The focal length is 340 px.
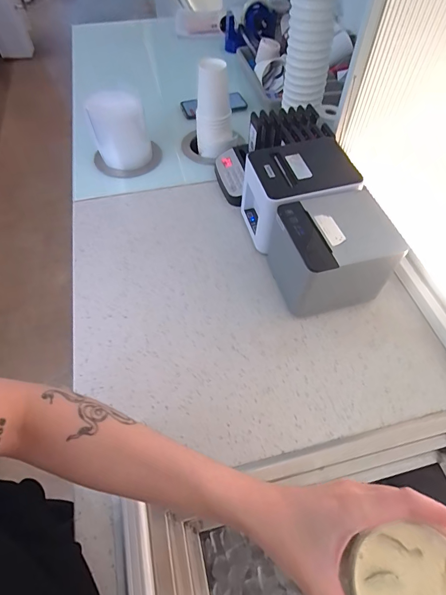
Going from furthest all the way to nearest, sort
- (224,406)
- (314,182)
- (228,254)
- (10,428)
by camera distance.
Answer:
(228,254), (314,182), (224,406), (10,428)

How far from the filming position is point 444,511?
23.5 centimetres

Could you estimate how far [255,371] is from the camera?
0.50 meters

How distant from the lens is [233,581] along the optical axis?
0.55 meters

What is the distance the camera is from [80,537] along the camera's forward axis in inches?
15.31

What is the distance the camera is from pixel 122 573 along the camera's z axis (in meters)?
0.38

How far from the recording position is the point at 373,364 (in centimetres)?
50.7

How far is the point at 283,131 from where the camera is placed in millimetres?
658

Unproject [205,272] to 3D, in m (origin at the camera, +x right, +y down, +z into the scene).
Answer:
(-0.029, -0.042, 0.577)

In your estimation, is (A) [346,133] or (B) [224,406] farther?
(A) [346,133]

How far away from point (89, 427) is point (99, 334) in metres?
0.26

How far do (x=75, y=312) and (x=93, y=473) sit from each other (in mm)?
323

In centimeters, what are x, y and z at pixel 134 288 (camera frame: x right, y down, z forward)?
(-14.6, -1.5, 57.0)

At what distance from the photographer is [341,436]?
17.99 inches

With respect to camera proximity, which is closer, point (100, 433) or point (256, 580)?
point (100, 433)

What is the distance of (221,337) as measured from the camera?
1.717 ft

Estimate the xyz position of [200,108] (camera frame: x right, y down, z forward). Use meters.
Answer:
(-0.049, -0.405, 0.739)

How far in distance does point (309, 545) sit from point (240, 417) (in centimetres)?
22.6

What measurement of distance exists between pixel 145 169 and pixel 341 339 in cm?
55.6

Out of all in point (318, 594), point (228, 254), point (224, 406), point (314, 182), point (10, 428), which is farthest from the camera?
point (228, 254)

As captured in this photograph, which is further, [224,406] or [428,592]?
[224,406]

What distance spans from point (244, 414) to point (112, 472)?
22.1 cm

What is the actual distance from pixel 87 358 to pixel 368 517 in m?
0.41
